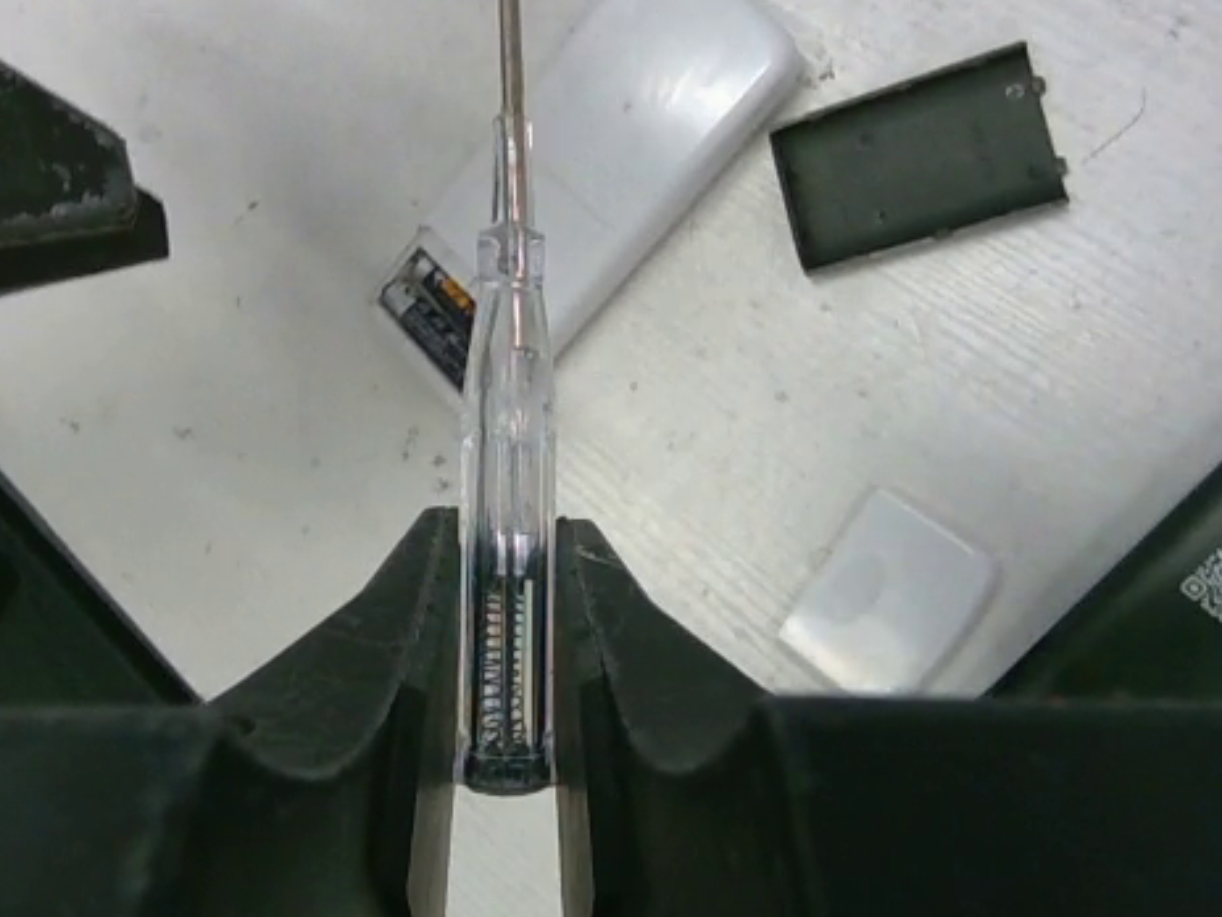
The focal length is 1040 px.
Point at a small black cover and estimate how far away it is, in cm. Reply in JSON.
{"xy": [928, 156], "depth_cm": 24.8}
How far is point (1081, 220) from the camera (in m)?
0.238
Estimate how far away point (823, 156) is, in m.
0.258
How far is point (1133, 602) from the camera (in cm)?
22.1
